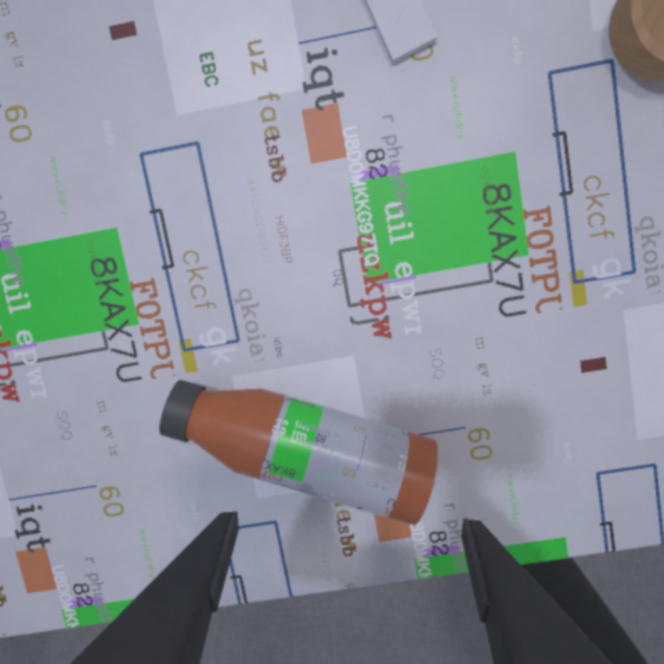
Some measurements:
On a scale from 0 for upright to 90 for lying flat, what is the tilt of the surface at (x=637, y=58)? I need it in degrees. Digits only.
3
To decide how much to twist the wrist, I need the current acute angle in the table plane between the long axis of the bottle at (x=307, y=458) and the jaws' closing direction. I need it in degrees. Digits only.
15
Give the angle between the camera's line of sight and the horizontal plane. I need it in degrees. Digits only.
82
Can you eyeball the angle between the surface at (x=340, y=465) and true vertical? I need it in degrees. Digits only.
79
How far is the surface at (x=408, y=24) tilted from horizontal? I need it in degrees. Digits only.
0
